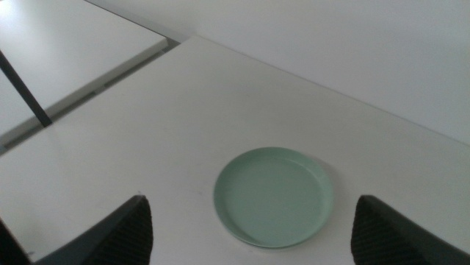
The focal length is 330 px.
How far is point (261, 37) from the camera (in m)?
0.750
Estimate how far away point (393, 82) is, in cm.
59.6
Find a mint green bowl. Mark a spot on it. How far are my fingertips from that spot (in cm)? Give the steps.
Where the fingertips would meet: pixel (250, 224), depth ≈ 11.9 cm
Mint green bowl: pixel (273, 191), depth ≈ 54.4 cm
Ahead = object depth - fingertip depth = 54.4 - 11.9 = 42.5 cm
Right of the fingertips ≈ 6.4 cm
Down from the fingertips ≈ 6.1 cm
Total distance = √(ahead² + right² + down²) = √(42.5² + 6.4² + 6.1²) = 43.4 cm
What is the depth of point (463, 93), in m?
0.523
